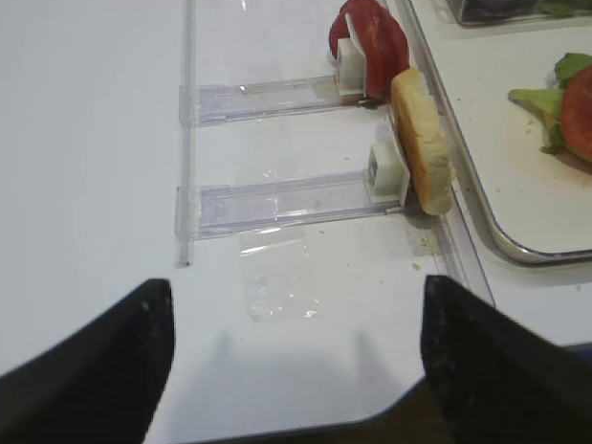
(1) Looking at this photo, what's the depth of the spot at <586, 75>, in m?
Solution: 0.256 m
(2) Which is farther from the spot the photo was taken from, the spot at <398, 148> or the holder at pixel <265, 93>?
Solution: the holder at pixel <265, 93>
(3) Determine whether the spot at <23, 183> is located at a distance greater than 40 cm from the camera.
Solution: no
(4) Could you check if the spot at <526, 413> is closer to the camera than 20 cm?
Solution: yes
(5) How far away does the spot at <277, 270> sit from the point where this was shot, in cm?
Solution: 25.5 cm
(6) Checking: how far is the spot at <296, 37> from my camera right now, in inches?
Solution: 13.6 in
